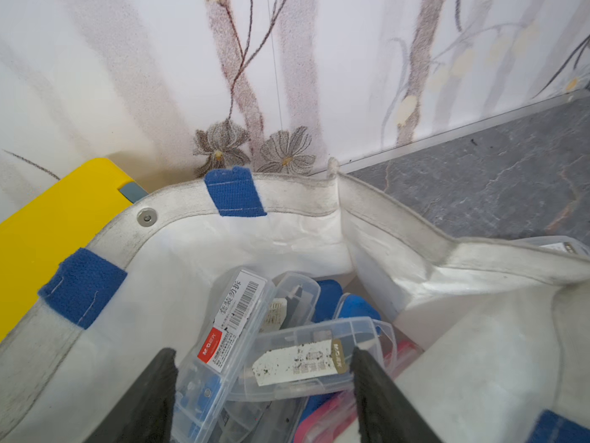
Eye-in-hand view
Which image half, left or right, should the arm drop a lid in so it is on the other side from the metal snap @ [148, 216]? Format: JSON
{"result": "right"}
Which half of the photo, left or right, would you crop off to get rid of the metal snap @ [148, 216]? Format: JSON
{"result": "left"}
